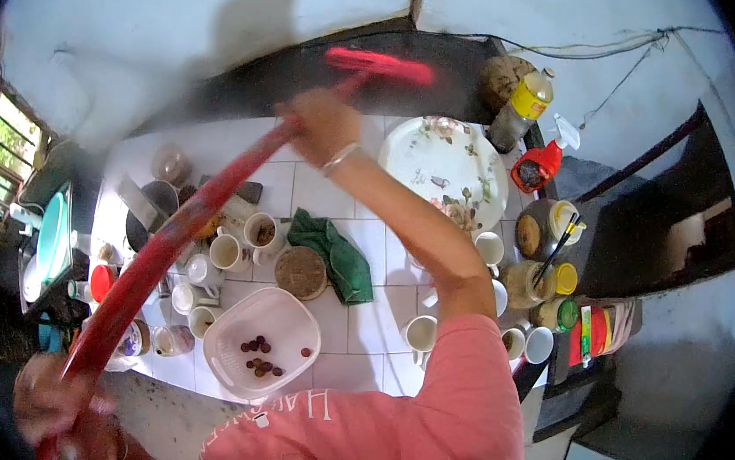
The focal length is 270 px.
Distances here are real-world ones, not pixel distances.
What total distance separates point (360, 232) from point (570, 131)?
529 mm

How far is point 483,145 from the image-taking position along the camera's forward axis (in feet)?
2.217

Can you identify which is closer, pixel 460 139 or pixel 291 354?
pixel 291 354

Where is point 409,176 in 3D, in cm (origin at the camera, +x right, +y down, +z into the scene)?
(10.2, -12.9, 64.6)

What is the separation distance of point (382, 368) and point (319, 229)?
13.15 inches

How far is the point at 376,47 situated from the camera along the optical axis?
78.0 cm

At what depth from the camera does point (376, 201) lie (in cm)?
31.2

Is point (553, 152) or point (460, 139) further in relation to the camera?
point (460, 139)

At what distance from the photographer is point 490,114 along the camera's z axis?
687mm

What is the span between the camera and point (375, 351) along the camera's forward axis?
1.744 ft

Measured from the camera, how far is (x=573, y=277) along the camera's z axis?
0.467 metres

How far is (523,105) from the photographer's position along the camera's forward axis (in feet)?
1.641

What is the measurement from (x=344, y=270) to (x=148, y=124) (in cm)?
72.8

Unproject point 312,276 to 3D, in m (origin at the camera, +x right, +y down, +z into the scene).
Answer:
(-0.104, 0.090, 0.504)

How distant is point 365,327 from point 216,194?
0.454 meters

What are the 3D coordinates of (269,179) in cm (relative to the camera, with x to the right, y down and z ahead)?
(-24.0, -12.3, 62.3)

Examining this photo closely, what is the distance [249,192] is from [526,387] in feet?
2.837

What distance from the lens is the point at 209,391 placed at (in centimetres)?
48.0

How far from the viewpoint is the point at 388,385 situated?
1.682ft

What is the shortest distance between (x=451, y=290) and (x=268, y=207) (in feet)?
1.528
